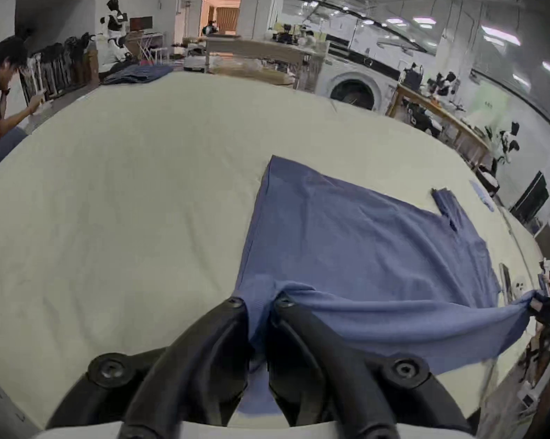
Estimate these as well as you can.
What's the camera's distance to the spot at pixel (154,308) in centimeters?
17.1 cm
What's the camera's distance to the spot at pixel (246,130) in centimeters?
41.6 cm
What's the camera's distance to the spot at pixel (366,253) in centimeters?
27.6 cm
What's the camera's distance to the spot at pixel (188,283) in centimeters?
19.9 cm
What's the camera's distance to the spot at pixel (380,209) in centimeters?
34.0 cm
What's the camera's distance to the spot at pixel (129,68) in centimeters?
56.0 cm
